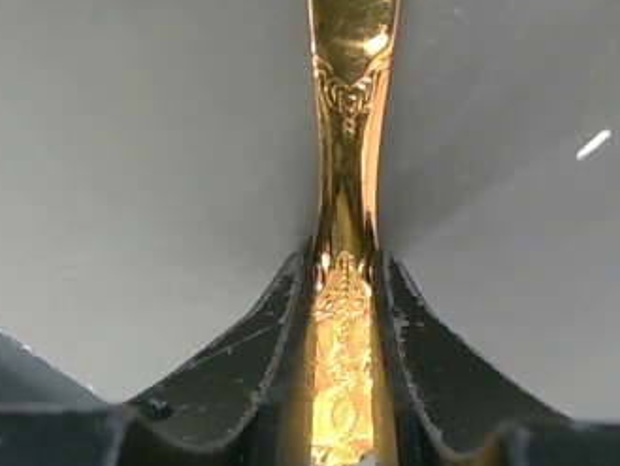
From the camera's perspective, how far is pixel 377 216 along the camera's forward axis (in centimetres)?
14.7

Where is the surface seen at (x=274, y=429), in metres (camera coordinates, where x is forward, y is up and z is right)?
(0.070, -0.018, -0.003)

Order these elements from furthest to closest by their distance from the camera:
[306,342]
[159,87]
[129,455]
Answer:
[159,87] > [306,342] > [129,455]

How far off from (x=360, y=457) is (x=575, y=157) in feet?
0.281

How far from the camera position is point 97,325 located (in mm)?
158

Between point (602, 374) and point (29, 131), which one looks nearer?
point (29, 131)

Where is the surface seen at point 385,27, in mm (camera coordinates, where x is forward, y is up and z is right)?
(120, 34, 13)

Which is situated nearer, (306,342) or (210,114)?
(306,342)

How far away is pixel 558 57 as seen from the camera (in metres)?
0.130

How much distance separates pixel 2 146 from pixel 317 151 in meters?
0.055

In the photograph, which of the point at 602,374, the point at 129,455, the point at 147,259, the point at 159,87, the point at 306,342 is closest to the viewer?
the point at 129,455

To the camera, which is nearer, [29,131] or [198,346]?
[29,131]

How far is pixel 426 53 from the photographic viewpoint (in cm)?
12.7

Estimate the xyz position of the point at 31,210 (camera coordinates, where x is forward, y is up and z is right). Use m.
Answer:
(0.140, 0.004, -0.051)

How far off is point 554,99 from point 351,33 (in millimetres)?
43

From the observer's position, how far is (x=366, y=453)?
0.177 metres

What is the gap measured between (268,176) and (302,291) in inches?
1.17

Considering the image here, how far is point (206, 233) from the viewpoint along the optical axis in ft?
0.481

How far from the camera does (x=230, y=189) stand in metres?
0.141

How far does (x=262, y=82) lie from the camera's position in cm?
12.8

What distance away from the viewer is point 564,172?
0.477ft

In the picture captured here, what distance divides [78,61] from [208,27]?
22mm
